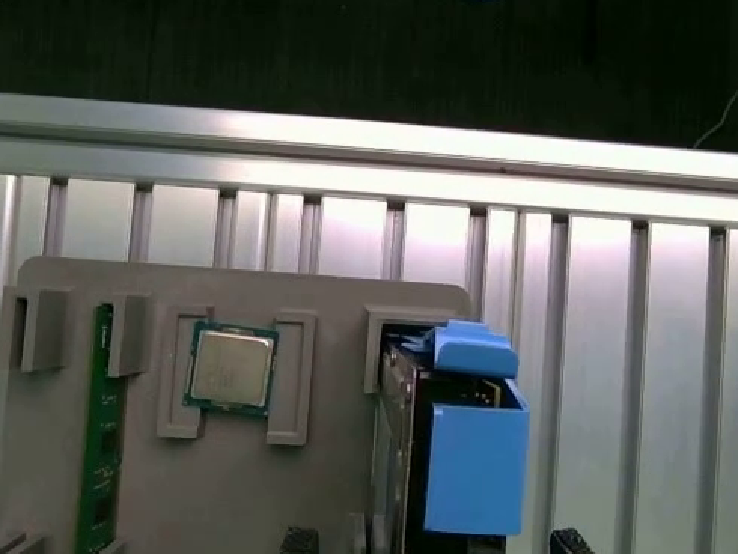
depth reading for the spot at column 83, row 429 (inches) = 11
the disk at column 458, row 468 z distance from camera (inches) = 5
the spot at column 652, row 143 observed depth (inches) = 44
direct distance the disk at column 458, row 468–the memory module at column 100, row 449 (inches) = 7
measured depth of the memory module at column 100, row 449 (inches) = 10
distance camera to the spot at column 414, row 119 (inches) = 44
